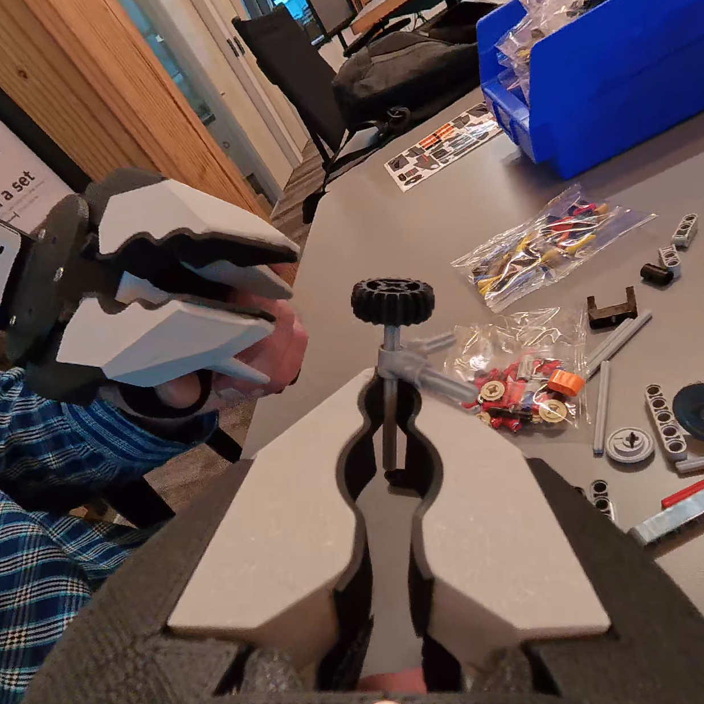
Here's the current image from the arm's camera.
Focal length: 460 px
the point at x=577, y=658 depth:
5.2 centimeters
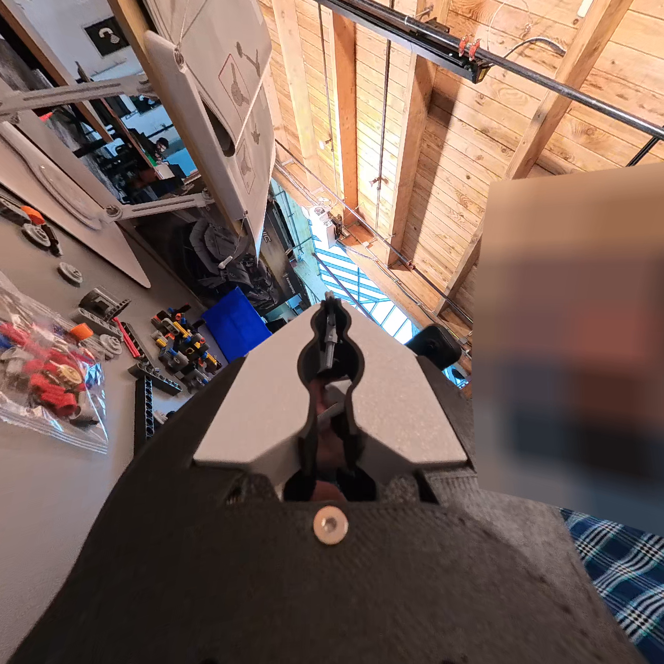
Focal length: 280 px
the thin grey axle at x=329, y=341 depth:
13.3 centimeters
